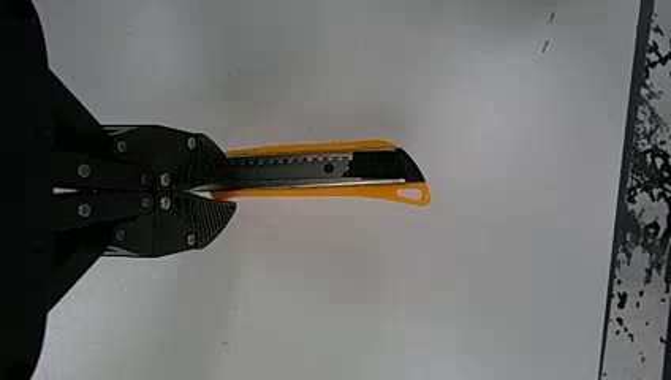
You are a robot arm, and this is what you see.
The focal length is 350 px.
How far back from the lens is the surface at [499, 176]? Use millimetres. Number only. 334
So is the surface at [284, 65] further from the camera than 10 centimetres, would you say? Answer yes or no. yes
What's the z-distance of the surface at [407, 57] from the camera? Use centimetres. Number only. 31
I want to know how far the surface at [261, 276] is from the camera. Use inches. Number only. 10
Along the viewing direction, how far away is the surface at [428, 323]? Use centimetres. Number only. 30
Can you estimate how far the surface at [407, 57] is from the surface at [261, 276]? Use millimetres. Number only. 222
